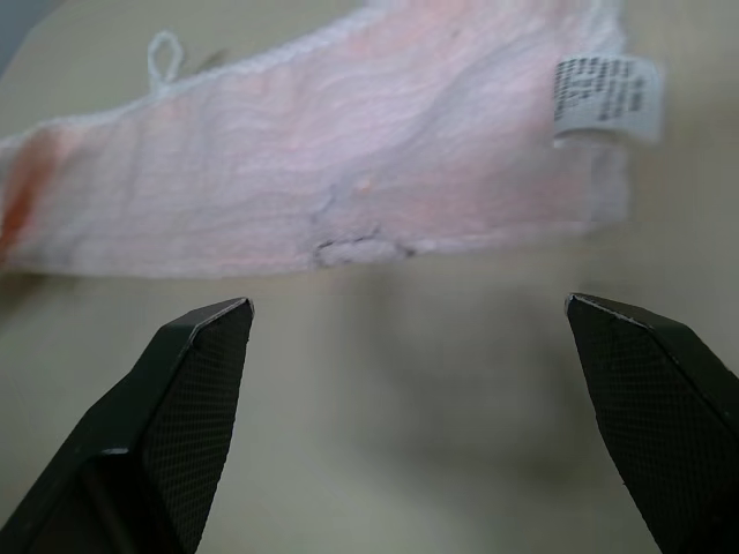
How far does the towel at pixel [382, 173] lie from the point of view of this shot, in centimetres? 15.4 cm.
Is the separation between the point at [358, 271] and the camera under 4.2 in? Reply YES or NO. NO.
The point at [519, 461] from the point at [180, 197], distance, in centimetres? 18.9 cm.
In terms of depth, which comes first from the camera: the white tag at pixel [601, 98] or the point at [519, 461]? The point at [519, 461].
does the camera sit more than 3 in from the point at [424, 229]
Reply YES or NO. YES.
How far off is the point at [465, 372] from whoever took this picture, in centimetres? 11.4 cm.
